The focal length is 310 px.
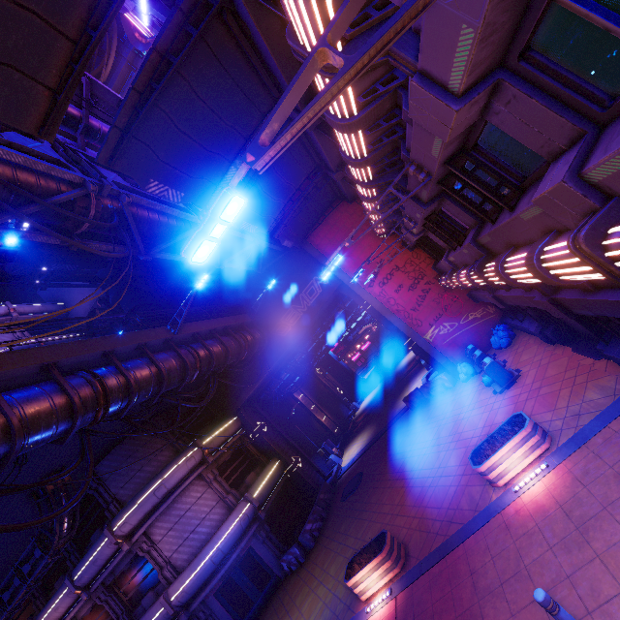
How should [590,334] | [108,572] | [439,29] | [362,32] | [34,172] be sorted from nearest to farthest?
[439,29] < [362,32] < [34,172] < [590,334] < [108,572]

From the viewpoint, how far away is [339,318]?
26656mm

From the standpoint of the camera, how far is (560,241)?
469cm

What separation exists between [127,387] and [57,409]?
233cm

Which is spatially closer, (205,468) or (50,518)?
(50,518)

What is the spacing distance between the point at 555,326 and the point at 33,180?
674 inches

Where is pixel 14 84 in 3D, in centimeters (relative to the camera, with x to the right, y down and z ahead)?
(-468, -356, 490)

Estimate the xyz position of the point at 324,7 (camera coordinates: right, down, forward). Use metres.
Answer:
(0.16, -3.44, 3.53)

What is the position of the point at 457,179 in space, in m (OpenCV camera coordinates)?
(3.40, -3.00, 7.13)

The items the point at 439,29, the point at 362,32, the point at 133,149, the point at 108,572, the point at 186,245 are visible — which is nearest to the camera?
the point at 186,245

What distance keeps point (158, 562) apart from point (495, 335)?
73.4 feet

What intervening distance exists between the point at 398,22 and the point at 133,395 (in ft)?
39.9

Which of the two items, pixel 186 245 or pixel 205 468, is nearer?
pixel 186 245

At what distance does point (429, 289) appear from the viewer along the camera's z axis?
18.2 metres

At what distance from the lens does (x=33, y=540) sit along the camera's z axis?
15.0 meters

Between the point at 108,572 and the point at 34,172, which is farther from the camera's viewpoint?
the point at 108,572

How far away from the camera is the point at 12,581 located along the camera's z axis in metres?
16.1

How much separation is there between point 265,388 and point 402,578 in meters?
19.7

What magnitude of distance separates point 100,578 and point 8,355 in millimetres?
17293

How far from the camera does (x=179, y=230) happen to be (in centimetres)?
1270

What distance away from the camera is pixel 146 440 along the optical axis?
19.4 m

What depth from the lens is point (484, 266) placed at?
8.41 meters

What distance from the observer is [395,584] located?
9.79 meters
